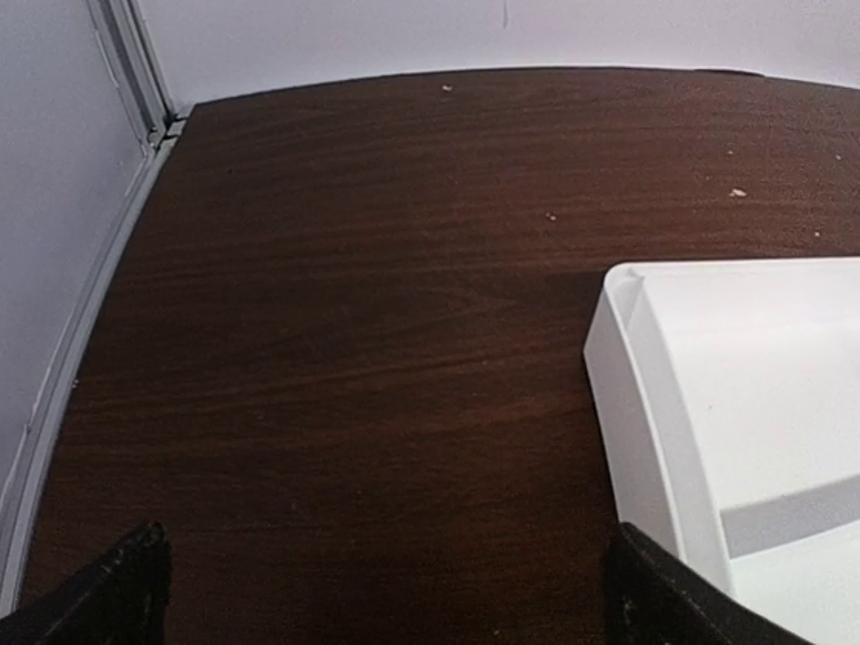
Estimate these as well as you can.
How far do I shift left or right to line up with the white tray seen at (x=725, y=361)? No need to be exact.
=> Right 0.14 meters
Camera distance of the white tray? No need to be exact.
=> Roughly 0.18 meters
